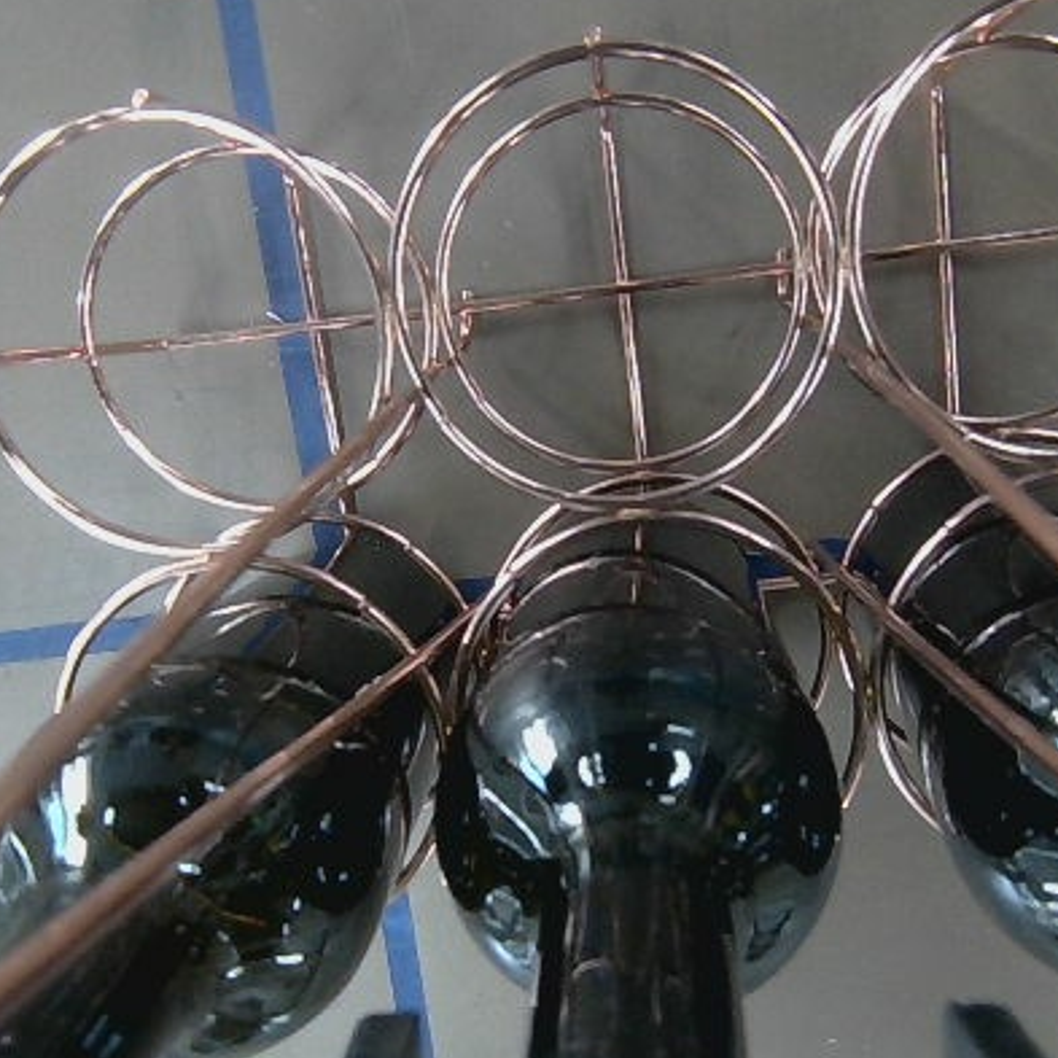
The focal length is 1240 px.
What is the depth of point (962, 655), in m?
0.23
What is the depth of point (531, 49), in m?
0.33
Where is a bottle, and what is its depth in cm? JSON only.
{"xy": [625, 854], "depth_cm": 17.3}
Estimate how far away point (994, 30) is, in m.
0.32
